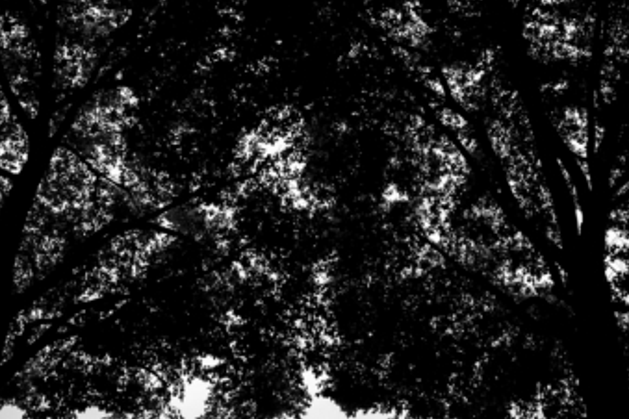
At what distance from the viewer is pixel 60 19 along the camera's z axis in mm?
15717

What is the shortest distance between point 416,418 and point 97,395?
31.4ft

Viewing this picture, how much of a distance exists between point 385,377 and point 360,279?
289cm

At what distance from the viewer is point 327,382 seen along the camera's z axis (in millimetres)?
15861

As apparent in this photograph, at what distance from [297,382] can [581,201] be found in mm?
9252

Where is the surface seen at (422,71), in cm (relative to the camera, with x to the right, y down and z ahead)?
(284, -365, 1495)

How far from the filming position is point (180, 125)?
15.4m

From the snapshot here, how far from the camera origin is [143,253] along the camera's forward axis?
17573 millimetres

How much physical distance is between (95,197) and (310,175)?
7.15 metres

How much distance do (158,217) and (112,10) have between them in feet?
19.6

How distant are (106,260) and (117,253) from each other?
38 cm

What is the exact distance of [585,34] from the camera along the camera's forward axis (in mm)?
14377

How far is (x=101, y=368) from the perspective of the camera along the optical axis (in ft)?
55.0

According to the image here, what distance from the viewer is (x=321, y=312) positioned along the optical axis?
15858 mm

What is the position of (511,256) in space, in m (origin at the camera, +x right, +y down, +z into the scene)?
(5.66, 1.35, 16.37)

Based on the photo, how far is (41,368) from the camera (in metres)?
17.9

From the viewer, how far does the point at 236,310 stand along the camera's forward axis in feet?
49.6

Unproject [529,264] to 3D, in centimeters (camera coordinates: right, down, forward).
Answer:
(617, 156, 1631)
